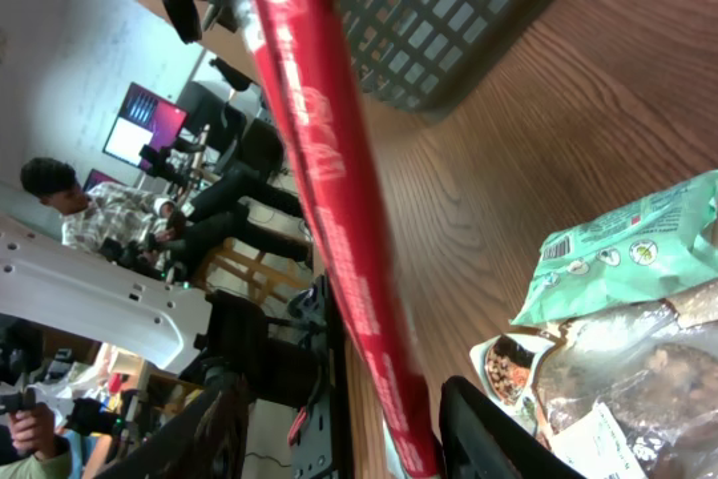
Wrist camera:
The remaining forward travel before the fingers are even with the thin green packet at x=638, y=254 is 4.6 inches.
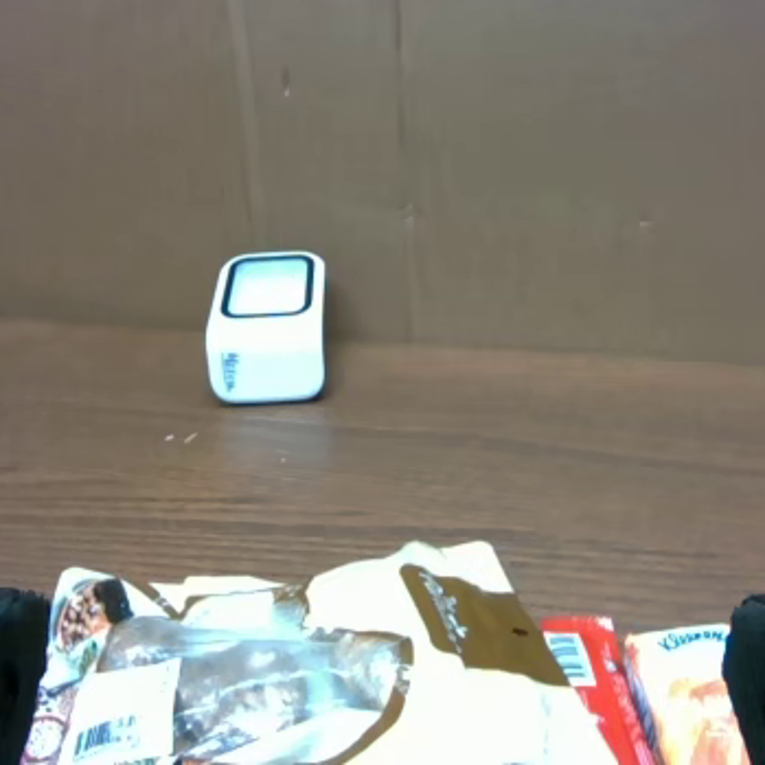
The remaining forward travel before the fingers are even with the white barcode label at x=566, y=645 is 6.5 inches.
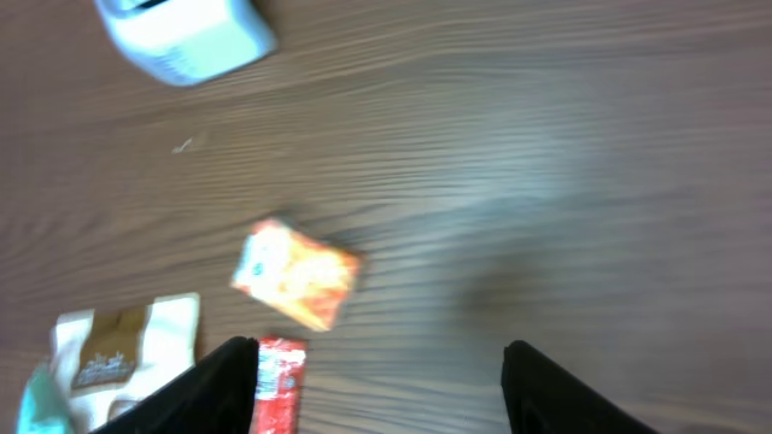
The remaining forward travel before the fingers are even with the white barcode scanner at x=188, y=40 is 8.7 inches.
